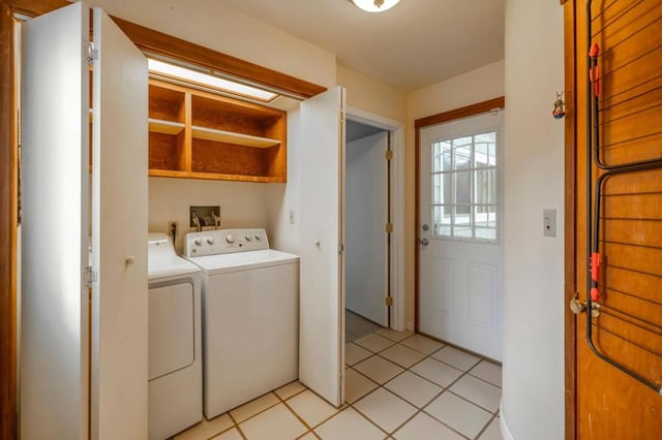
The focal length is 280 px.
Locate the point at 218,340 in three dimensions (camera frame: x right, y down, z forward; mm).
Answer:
(-703, 755, 1771)

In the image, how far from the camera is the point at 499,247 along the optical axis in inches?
94.6

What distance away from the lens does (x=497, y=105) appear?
235cm

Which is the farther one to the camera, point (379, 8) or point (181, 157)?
point (181, 157)

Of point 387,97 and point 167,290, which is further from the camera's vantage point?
point 387,97

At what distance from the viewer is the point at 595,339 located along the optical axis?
877 millimetres

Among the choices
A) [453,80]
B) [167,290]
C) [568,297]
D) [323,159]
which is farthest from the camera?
[453,80]

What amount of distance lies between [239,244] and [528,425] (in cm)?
211

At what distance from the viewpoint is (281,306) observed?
205 cm

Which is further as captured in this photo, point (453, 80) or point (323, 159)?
point (453, 80)

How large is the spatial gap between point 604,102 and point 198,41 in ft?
5.93

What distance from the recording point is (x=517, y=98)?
1.47 metres

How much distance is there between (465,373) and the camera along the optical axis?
2268 millimetres

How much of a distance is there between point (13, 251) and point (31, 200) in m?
0.21

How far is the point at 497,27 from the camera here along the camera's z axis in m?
1.92

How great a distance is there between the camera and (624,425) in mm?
782

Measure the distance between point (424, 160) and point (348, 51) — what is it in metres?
1.27

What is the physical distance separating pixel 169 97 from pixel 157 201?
76cm

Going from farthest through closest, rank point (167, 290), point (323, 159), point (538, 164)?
1. point (323, 159)
2. point (167, 290)
3. point (538, 164)

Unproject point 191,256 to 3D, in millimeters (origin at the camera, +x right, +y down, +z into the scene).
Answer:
(-1010, 267, 2053)

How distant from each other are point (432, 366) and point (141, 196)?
244cm

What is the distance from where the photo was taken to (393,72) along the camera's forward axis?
8.45ft

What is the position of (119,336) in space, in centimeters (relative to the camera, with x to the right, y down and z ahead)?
(-89, 49, 120)
